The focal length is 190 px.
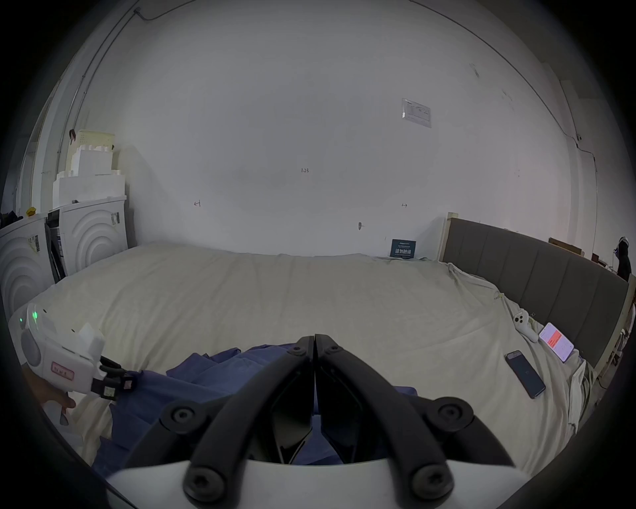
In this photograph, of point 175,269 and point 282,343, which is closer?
point 282,343

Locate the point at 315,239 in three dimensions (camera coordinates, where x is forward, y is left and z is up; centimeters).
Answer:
(105.7, 1.4, 9.0)

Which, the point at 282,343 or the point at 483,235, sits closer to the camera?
the point at 282,343

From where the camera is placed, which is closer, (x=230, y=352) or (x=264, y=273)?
(x=230, y=352)

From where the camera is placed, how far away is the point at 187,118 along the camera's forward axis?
30.54 inches

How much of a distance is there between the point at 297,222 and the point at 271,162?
0.363 m

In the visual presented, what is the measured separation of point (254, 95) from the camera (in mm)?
786

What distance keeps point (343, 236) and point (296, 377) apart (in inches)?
40.17

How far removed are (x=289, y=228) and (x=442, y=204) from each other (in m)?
1.006

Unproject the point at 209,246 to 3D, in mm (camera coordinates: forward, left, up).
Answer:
(1019, 661, 55)

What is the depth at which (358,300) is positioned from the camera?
564 millimetres

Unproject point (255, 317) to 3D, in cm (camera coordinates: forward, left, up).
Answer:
(43.8, 15.6, -15.5)

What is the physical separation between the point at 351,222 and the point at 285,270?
496 millimetres

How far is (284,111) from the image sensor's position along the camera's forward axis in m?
0.838

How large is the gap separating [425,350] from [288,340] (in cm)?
31.2

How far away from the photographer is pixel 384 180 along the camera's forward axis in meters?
0.989

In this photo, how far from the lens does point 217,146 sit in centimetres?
86.1

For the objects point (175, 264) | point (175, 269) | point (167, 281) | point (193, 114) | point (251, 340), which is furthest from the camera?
point (193, 114)

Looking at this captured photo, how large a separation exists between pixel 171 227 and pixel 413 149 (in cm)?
159.3

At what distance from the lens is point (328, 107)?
848mm

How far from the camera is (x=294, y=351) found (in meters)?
0.085

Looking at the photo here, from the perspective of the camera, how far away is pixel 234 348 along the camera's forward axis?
31.9cm

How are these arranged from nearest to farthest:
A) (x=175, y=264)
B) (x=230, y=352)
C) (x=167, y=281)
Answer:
1. (x=230, y=352)
2. (x=167, y=281)
3. (x=175, y=264)
